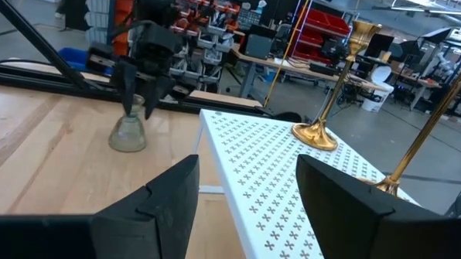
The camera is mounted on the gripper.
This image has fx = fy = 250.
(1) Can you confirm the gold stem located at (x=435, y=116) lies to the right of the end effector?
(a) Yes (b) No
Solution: a
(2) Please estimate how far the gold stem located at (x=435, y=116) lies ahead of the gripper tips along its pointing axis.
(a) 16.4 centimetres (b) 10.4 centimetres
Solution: b
